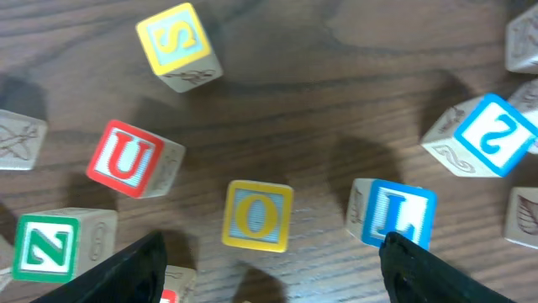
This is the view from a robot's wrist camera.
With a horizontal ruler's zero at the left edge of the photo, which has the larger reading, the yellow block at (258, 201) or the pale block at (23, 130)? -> the yellow block
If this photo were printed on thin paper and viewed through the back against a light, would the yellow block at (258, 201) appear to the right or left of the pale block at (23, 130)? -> left
